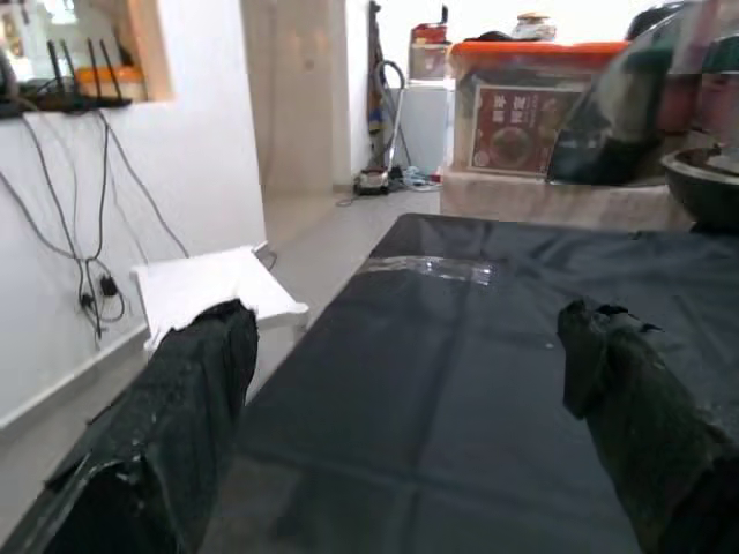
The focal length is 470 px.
How far is pixel (670,357) located from pixel (538,137)? (Unit: centimetres)
Answer:
Roughly 103.5 centimetres.
From the camera's point of view, which is nearer: pixel (538,137) or pixel (709,401)?
Answer:
Pixel (709,401).
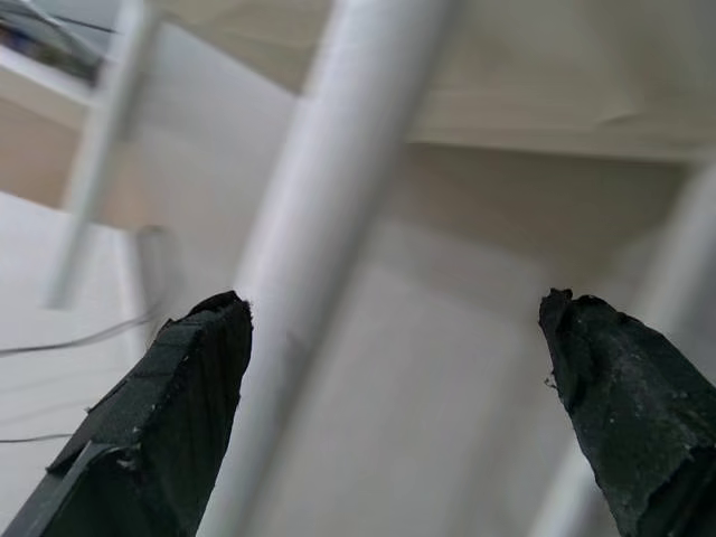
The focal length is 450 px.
How far is pixel (574,414) located from pixel (693,467)? (Unit: centimetres)
Answer:
Roughly 2.3 centimetres.
From the camera's point of view, which is nearer: pixel (574,414) or pixel (656,493)?
Answer:
Pixel (656,493).
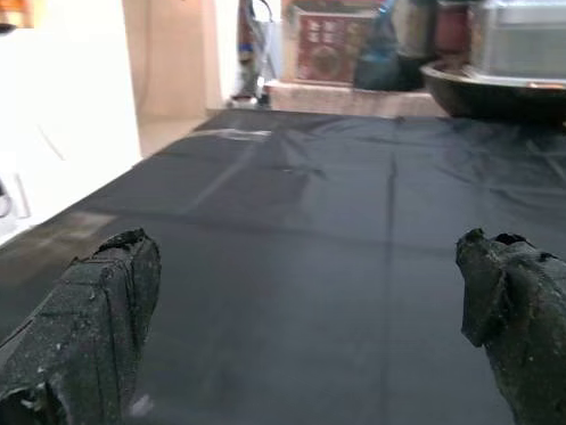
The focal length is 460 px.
How far is pixel (326,367) located from pixel (547,207)? (Unit: centimetres)
Answer:
Roughly 37.7 centimetres.
From the camera's point of view, which is nearer: pixel (546,353) or pixel (309,282)?
Answer:
Pixel (546,353).
